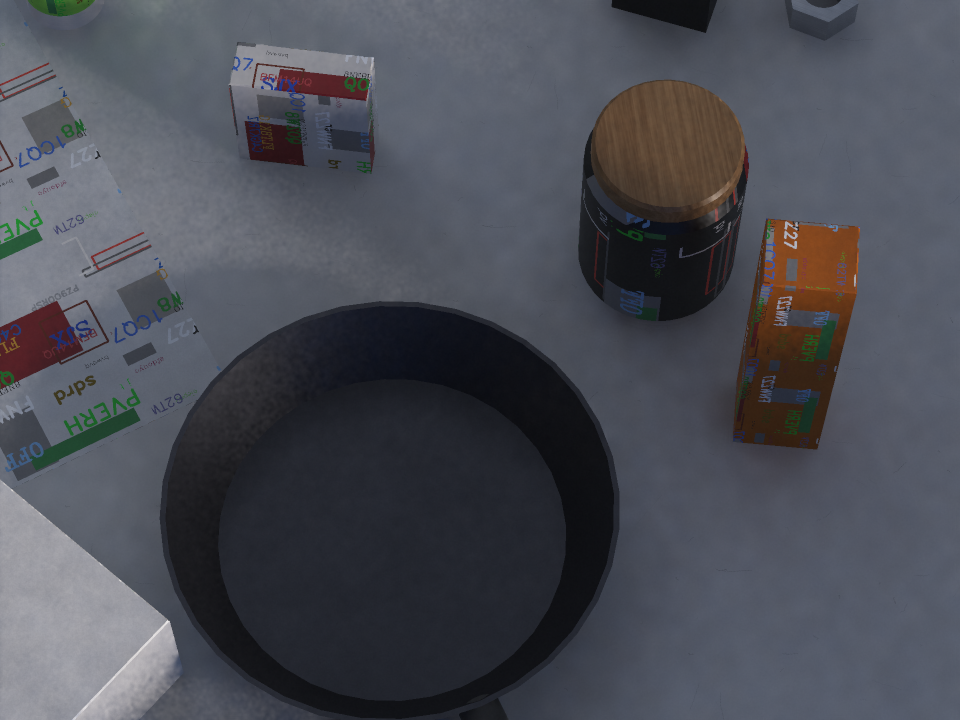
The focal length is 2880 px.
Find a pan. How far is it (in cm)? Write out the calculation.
Position in the image: (390, 513)
Edge pixels: (160, 510), (618, 510)
Size in the image = 618 - 160 = 458 px
Real size ~ 23.9 cm
Distance = focal length * real size / size in the image = 2880 * 23.9 / 458 = 150.3 cm
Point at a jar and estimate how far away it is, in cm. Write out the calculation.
Position in the image: (662, 200)
Edge pixels: (581, 195), (742, 205)
Size in the image = sqrt((742 - 581)**2 + (205 - 195)**2) = 161 px
Real size ~ 8.5 cm
Distance = focal length * real size / size in the image = 2880 * 8.5 / 161 = 152.0 cm
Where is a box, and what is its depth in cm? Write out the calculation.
Position in the image: (795, 332)
Edge pixels: (747, 325), (843, 342)
Size in the image = sqrt((843 - 747)**2 + (342 - 325)**2) = 97 px
Real size ~ 4.9 cm
Distance = focal length * real size / size in the image = 2880 * 4.9 / 97 = 145.5 cm
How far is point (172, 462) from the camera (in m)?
1.510
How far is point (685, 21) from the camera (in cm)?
167.6
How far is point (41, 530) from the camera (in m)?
1.458
